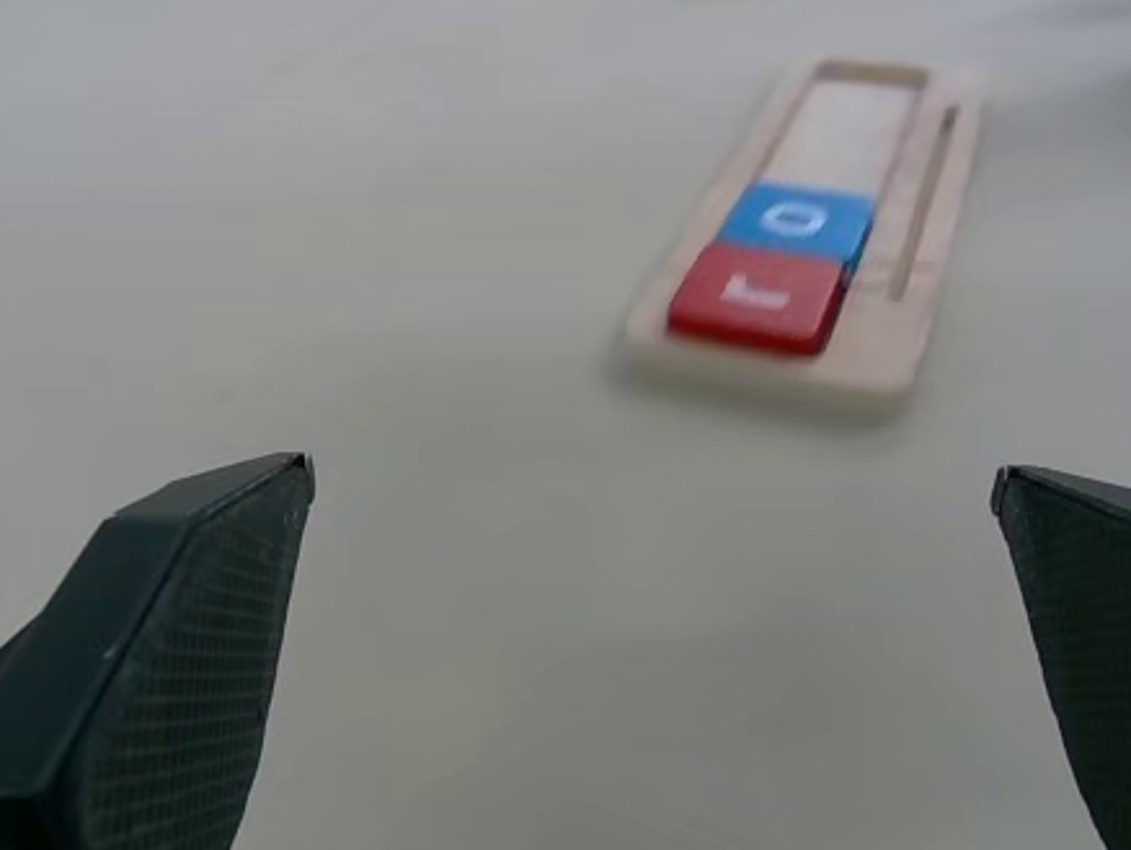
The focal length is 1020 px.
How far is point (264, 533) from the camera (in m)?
0.086
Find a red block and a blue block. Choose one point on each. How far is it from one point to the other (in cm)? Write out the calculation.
Red block: at (757, 298), depth ≈ 19.7 cm
Blue block: at (775, 218), depth ≈ 22.0 cm
Difference across the image ≈ 2.2 cm
Depth difference = 22.0 - 19.7 = 2.3 cm
Straight-line distance = √(difference across the image² + depth difference²) = √(2.2² + 2.3²) = 3.2 cm
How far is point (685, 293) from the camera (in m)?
0.198
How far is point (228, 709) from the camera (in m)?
0.077
